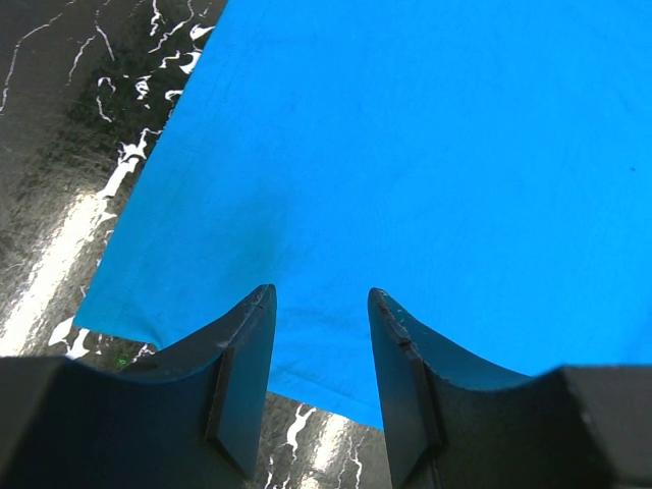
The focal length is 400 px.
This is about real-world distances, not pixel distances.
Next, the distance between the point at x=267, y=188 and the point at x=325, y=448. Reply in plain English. That's roughly 6.8 in.
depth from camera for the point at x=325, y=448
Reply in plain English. Close to 10.3 in.
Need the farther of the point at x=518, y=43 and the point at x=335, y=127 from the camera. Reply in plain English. The point at x=518, y=43, I'd say.
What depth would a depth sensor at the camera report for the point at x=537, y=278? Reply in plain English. That's 12.7 in.
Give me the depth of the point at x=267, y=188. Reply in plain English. The camera is 9.3 in from the point at x=267, y=188.
